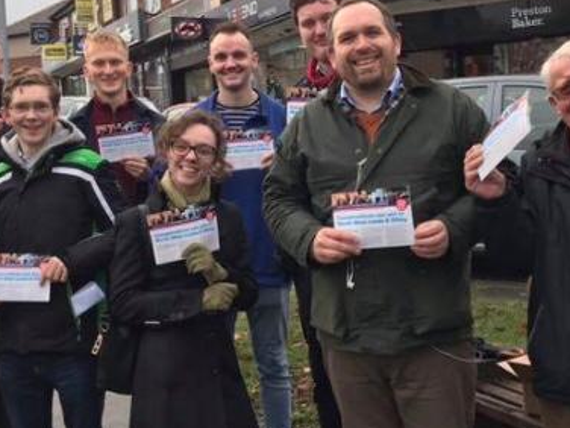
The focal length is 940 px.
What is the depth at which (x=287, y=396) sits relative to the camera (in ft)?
14.6

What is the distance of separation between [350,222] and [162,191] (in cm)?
89

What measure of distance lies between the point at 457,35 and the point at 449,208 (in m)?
19.6

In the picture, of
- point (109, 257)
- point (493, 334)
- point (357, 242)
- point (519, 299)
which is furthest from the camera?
point (519, 299)

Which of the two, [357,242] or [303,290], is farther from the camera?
[303,290]

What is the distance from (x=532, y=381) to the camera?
3138 millimetres

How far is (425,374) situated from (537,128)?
6.00 metres

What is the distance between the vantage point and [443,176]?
3.13 meters

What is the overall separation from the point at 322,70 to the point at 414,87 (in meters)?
1.12

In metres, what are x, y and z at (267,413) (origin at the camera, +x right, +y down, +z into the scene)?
(-0.08, 0.95, 4.47)

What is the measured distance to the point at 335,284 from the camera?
10.5ft

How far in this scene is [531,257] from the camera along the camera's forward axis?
3042mm

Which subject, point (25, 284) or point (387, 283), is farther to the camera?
point (25, 284)

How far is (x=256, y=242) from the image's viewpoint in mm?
4232

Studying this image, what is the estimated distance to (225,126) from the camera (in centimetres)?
426

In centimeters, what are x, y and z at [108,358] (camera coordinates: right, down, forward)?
(-67, 55, 355)

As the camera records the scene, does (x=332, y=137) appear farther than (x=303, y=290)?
No

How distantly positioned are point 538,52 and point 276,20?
6717 mm

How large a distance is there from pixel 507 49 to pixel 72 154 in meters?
19.0

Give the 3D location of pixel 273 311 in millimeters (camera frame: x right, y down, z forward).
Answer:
(-53, 453, 4342)

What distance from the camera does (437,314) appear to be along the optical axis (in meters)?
3.08

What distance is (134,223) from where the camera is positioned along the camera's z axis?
11.6 feet

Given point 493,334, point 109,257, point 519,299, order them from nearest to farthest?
point 109,257
point 493,334
point 519,299
